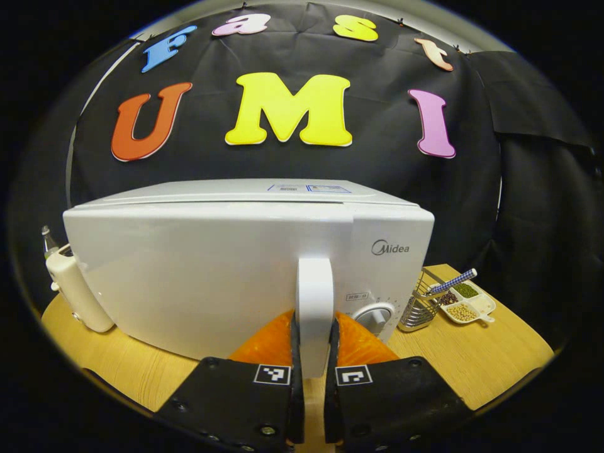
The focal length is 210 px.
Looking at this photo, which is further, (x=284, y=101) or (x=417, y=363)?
(x=284, y=101)

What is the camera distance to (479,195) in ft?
1.634

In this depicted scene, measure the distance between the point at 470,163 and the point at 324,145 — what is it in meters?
0.521

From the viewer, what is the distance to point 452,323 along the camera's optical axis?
0.851 ft

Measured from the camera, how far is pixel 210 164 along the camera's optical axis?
0.480 meters

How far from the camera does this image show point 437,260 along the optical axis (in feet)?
1.851

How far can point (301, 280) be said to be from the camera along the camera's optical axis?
0.116 m

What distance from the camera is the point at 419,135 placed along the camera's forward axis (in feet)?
1.588

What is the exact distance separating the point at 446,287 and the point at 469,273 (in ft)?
0.147

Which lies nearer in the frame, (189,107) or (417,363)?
(417,363)

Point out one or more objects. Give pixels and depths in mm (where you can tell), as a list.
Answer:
- light wooden bench (471, 358)
- wire basket (418, 308)
- tall white door handle (314, 308): 109 mm
- white box-shaped microwave oven (219, 264): 130 mm

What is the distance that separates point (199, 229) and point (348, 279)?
111mm

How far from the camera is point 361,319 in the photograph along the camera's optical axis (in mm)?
147

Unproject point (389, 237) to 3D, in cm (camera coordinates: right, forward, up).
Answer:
(5.9, 12.8, -0.8)

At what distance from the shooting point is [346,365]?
0.240 feet

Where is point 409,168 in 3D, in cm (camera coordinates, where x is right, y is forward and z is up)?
(31.3, 51.1, 19.6)

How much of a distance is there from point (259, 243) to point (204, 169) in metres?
0.466

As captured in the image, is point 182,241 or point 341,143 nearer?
point 182,241
